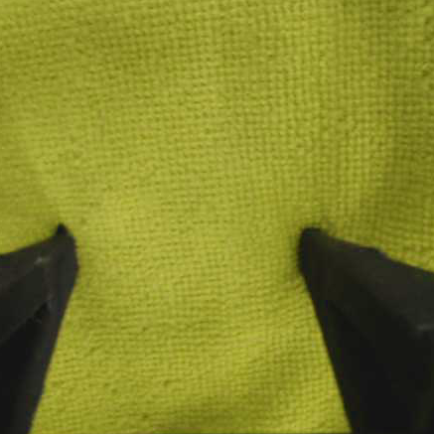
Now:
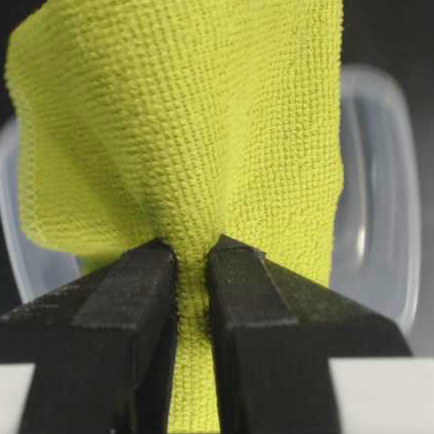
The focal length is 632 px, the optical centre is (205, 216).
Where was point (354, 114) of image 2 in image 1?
out of view
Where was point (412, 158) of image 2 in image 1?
out of view
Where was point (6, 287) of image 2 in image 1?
out of view
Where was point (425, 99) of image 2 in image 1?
out of view
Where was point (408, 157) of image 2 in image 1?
out of view
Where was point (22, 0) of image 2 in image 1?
out of view
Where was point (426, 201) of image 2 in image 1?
out of view
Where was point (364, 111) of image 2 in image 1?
out of view
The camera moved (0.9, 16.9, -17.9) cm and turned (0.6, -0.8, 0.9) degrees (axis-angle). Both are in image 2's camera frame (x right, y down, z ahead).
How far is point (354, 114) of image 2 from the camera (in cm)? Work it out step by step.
Match in image 1: out of view, so can't triangulate
Estimated depth ≈ 34.8 cm
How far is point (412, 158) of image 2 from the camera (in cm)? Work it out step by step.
Match in image 1: out of view, so can't triangulate
Estimated depth ≈ 34.8 cm
